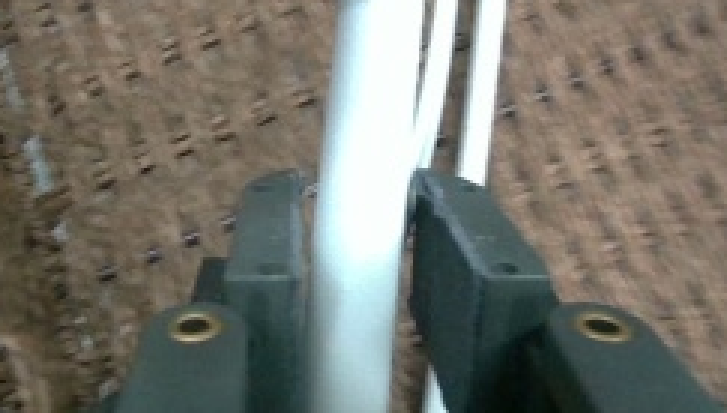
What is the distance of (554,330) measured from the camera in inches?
2.88

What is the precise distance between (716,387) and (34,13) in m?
0.217

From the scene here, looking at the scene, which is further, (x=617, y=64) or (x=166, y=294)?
(x=617, y=64)

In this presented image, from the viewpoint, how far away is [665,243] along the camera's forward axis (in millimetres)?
191

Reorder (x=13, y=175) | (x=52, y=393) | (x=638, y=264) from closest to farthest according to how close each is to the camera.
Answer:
(x=52, y=393), (x=13, y=175), (x=638, y=264)

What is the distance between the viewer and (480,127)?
188 millimetres

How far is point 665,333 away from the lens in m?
0.186

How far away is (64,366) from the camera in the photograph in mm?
158

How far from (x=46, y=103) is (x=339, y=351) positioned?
0.129 m

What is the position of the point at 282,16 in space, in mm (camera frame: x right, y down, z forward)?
(-24, -56, 187)

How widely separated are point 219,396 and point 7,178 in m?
0.131

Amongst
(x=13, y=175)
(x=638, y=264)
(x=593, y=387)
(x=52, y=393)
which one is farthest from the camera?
(x=638, y=264)

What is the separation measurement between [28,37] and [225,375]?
0.154 metres

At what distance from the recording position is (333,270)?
91mm

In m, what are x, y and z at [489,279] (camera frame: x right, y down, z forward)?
(0.014, 0.008, 0.077)

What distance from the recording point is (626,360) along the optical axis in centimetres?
6.9

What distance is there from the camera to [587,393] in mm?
63

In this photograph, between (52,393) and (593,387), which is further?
(52,393)

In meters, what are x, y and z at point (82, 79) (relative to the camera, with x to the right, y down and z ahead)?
(-0.080, -0.036, 0.176)

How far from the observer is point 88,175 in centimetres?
17.2

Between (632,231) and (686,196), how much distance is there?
2.0 cm

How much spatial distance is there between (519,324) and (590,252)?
0.118 m

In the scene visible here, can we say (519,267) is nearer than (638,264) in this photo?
Yes
